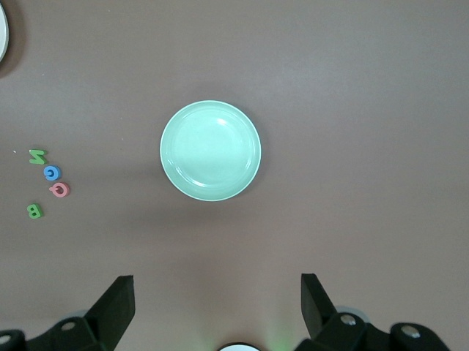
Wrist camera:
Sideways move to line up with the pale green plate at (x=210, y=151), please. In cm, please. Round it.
Left 4 cm
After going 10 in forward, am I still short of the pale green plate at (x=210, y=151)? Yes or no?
Yes
